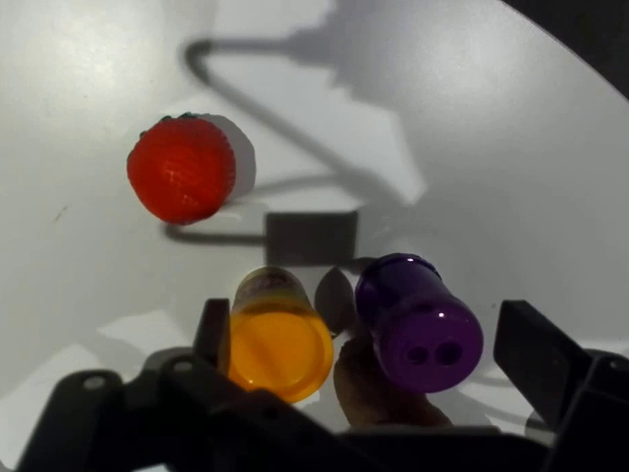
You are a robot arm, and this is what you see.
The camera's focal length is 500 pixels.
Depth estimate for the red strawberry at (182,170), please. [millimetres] The red strawberry at (182,170) sits about 197 mm away.
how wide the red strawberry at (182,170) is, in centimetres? 4.6 cm
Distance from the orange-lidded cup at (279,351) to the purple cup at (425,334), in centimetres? Around 6.2 cm.
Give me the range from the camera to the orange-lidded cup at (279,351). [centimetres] About 21.1 cm.
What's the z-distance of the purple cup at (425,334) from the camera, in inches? Roughly 8.3 in.
